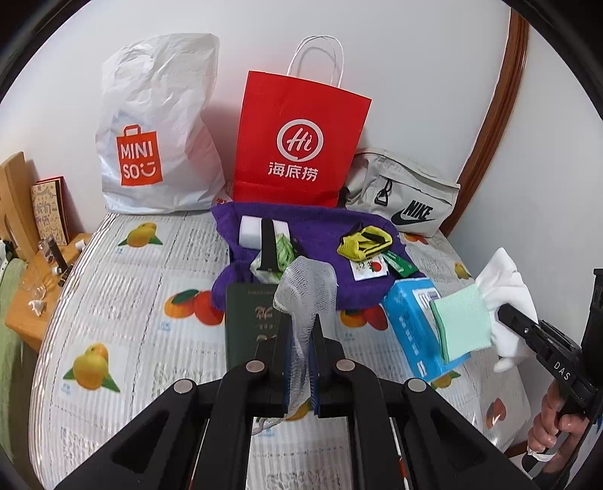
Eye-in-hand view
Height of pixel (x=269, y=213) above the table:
23 millimeters.
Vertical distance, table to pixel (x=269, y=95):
229 millimeters.
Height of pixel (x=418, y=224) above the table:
37 millimeters.
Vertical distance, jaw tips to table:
151 millimeters.
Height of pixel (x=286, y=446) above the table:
0 millimeters.
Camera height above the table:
265 millimeters.
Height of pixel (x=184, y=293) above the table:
0 millimeters.
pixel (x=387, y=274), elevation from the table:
24 millimeters.
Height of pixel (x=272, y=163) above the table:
98 millimeters.
